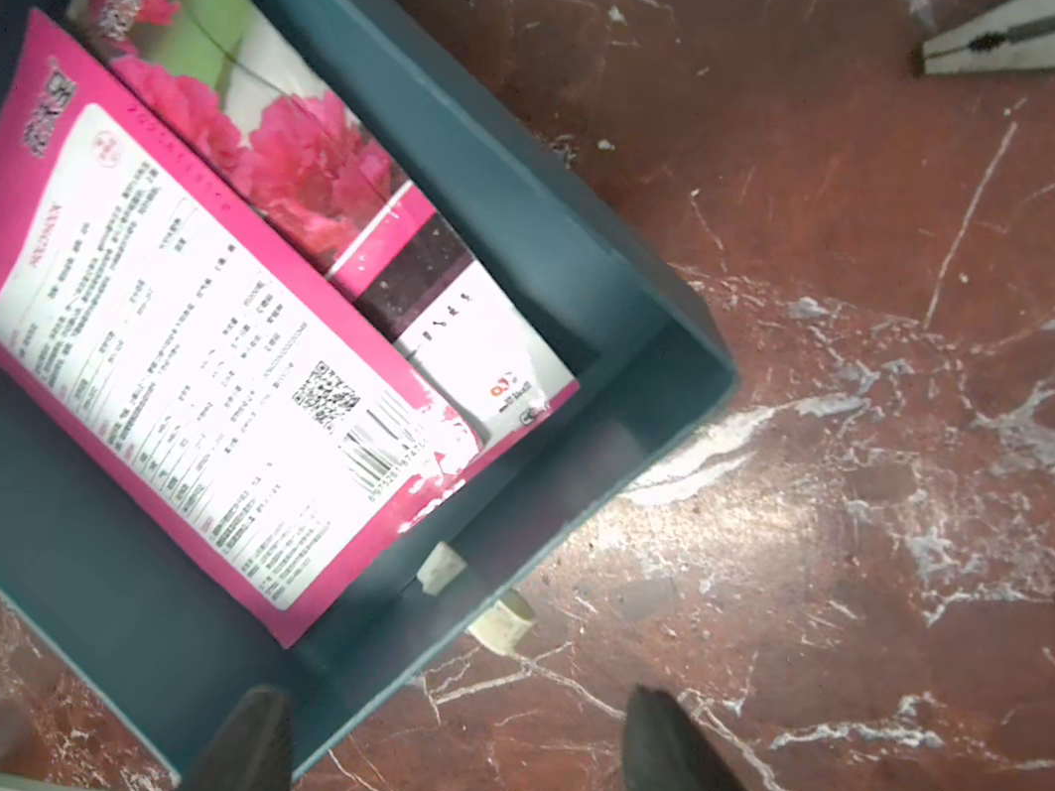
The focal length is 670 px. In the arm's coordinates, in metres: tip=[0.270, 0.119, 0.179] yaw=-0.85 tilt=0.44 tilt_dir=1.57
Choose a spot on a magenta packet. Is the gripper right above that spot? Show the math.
Magenta packet: pixel (121, 283)
Spot straight below the gripper: (606, 402)
Offset right in the image ≈ -0.139 m
Offset up in the image ≈ 0.046 m
Image right, in the arm's axes = (cos(yaw), sin(yaw)) = (cos(-0.85), sin(-0.85)) = (0.660, -0.751)
Image up, in the arm's axes = (-sin(yaw), cos(yaw)) = (0.751, 0.660)
Move = offset right × image right + offset up × image up = -0.139 × (0.660, -0.751) + 0.046 × (0.751, 0.660) = (-0.057, 0.135) m
New position = tip + move = (0.270, 0.119) + (-0.057, 0.135) = (0.213, 0.254) m
Length of the move = √((-0.057)² + 0.135²) = 0.147 m
Lined up (within 0.02 m)? 0.147 ≥ 0.02, so no
